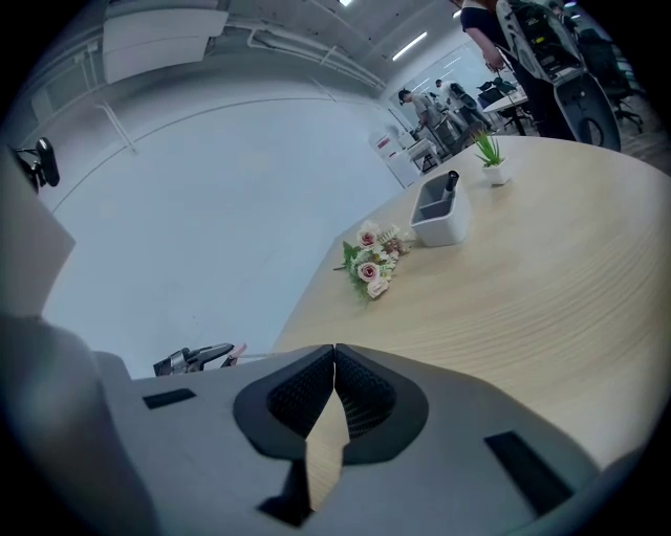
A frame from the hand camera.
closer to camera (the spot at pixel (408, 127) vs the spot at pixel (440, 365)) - the spot at pixel (440, 365)
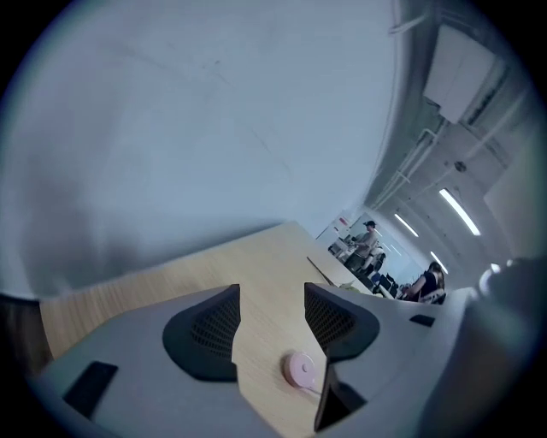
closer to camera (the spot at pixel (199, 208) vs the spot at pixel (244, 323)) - the spot at pixel (244, 323)
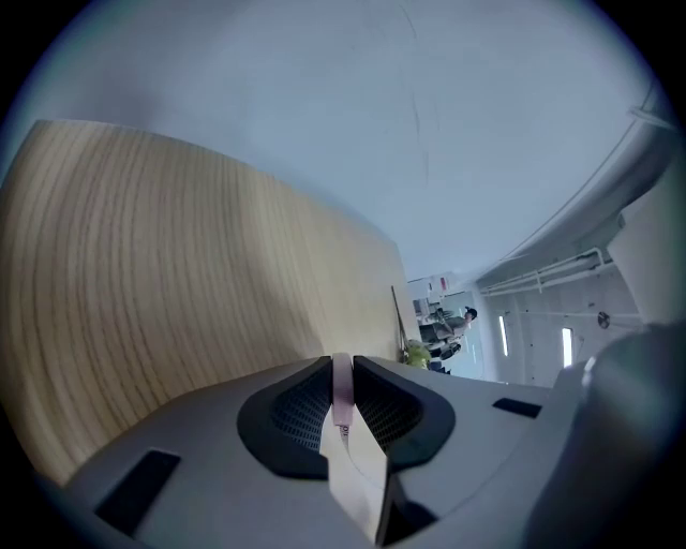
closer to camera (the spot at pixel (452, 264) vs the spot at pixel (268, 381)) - the spot at pixel (268, 381)
